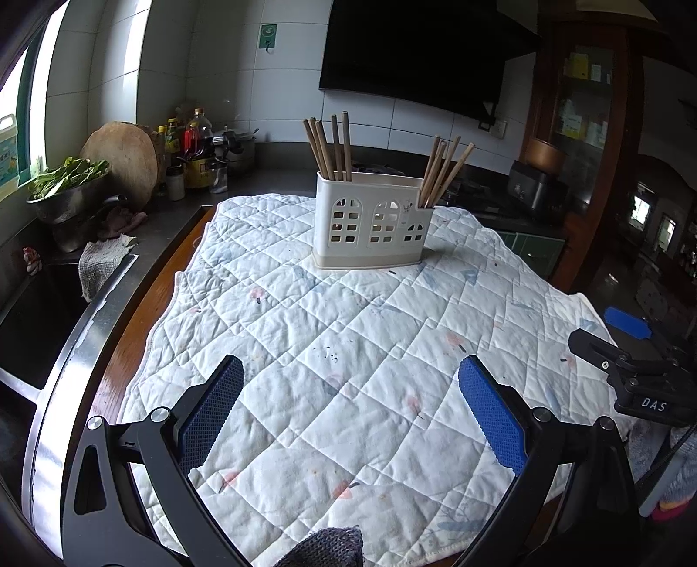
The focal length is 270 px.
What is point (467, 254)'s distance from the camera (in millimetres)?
534

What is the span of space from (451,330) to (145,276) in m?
0.512

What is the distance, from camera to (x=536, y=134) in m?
1.107

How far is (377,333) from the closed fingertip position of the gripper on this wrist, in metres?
0.192

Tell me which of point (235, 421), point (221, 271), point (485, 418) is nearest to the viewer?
point (485, 418)

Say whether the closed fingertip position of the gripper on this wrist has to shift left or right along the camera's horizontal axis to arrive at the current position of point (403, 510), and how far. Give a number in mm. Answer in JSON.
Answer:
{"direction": "right", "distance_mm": 41}

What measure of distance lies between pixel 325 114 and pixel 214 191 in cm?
62.3

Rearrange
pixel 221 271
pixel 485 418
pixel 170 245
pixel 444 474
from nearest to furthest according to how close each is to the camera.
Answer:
pixel 485 418, pixel 444 474, pixel 221 271, pixel 170 245

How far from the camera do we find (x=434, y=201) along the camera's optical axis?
0.405 meters

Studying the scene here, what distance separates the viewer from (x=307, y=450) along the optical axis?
0.193 m

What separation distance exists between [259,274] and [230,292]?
0.057 metres

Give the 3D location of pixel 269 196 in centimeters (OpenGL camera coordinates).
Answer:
(-22.1, 22.9, -67.9)

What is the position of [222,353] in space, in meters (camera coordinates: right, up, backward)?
(-0.141, -0.078, -0.263)

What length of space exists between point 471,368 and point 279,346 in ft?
0.747

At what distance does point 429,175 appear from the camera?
34.3 centimetres

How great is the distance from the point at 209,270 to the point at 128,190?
50.7cm

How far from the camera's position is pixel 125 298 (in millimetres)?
327

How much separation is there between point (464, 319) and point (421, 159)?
108.9cm

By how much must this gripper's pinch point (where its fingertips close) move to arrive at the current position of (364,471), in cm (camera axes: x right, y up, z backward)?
(1.1, -12.2, -5.2)

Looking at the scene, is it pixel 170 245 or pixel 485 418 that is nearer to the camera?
pixel 485 418

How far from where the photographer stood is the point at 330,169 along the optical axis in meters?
0.330

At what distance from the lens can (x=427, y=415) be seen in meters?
0.232

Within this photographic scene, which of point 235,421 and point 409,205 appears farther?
point 409,205

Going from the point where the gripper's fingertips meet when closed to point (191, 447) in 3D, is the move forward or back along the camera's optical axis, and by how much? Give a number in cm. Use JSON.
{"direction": "back", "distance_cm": 7.1}

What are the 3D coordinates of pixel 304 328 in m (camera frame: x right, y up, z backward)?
(-0.056, -0.055, -0.312)

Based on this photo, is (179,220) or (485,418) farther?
(179,220)

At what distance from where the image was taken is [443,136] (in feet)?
3.822
